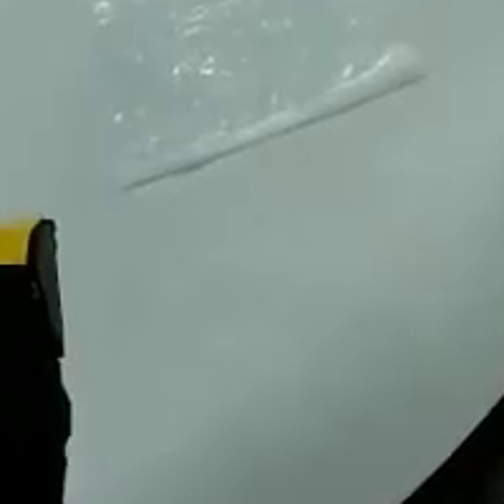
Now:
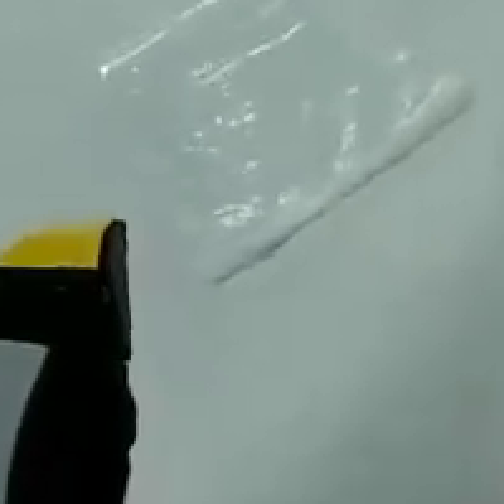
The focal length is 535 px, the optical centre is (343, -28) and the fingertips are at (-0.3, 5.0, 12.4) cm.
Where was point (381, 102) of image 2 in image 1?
[331, 61]
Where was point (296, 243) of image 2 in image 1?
[217, 168]
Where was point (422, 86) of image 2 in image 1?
[371, 56]
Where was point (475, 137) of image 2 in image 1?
[415, 107]
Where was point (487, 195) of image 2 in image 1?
[411, 159]
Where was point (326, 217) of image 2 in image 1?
[251, 151]
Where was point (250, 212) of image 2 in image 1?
[184, 138]
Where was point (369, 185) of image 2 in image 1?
[303, 129]
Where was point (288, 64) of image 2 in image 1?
[257, 18]
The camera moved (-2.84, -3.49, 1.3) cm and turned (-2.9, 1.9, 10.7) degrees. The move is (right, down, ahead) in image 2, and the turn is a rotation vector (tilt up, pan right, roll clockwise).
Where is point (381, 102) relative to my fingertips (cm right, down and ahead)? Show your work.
Match in image 1: (331, 61)
Lens distortion: small
With the camera's turn undone = (331, 61) rotated by (2.9, -1.9, -10.7) degrees = (328, 36)
Shift in y = 36 - 102 = -66 px
Pixels from centre = 36 - (-28) = 64 px
Depth = (focal length * move down - pixels from centre * move ahead) / shift = (535 * (-3.49) - 64 * 1.3) / (-66) = (-1867.15 - 83.2) / (-66) = -1950.35 / (-66) = 29.6 cm
Right of the camera ≈ 2.2 cm
Down from the camera ≈ 7.3 cm
From the fingertips = (right, down, depth) - fingertips = (2.2, 7.3, 29.6) - (-0.3, 5.0, 12.4) = (2.5, 2.3, 17.2) cm
Between the fingers? no
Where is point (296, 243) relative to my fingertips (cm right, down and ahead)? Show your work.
Match in image 1: (217, 168)
Lens distortion: too large to triangulate
Depth by eye ≈ 22.7 cm
Right of the camera ≈ -2.2 cm
Down from the camera ≈ 12.7 cm
From the fingertips = (right, down, depth) - fingertips = (-2.2, 12.7, 22.7) - (-0.3, 5.0, 12.4) = (-1.9, 7.7, 10.3) cm
Between the fingers? no
